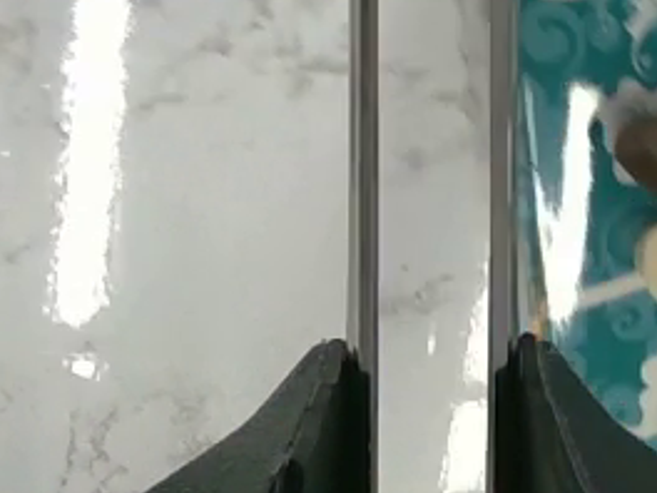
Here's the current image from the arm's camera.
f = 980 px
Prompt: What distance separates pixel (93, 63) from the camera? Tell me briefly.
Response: It's 13.3 in away.

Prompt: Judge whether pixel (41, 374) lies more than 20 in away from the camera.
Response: no

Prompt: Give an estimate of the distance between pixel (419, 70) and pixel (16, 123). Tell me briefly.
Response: About 5.4 in, straight-line.

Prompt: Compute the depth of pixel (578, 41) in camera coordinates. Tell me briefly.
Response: About 13.3 in.

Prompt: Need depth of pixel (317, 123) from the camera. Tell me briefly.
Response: About 13.6 in.

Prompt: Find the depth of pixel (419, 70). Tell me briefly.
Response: 13.5 in.

